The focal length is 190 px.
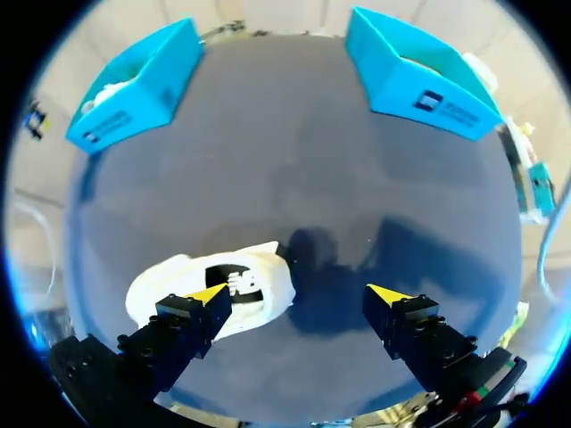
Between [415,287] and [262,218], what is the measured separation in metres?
0.279

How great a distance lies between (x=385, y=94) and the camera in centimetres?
25.3

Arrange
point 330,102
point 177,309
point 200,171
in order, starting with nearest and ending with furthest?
point 177,309
point 200,171
point 330,102

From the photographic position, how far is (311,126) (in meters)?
0.293

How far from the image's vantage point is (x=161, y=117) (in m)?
0.261

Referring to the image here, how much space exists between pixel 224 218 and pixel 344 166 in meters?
0.203

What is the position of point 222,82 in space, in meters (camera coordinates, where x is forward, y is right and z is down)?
(0.303, -0.164, -0.297)

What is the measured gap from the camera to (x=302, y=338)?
245 mm

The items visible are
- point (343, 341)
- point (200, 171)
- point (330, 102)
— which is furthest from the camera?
point (330, 102)

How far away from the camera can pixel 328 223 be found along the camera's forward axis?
10.67 inches

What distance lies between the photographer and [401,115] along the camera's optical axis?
0.302m

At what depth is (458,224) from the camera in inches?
11.15

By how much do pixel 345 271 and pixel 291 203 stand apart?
0.128 metres

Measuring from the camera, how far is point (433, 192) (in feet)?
0.948

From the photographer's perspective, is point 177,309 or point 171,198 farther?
point 171,198

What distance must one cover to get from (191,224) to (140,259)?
0.453ft

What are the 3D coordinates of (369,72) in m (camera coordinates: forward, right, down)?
(0.268, 0.142, -0.291)

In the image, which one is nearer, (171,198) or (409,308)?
(409,308)

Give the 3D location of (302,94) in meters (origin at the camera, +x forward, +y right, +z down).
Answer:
(0.303, 0.007, -0.241)

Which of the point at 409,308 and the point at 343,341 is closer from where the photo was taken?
the point at 409,308

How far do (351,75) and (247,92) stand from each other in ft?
0.772

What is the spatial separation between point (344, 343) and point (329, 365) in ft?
0.160

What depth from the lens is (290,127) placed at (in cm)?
29.0
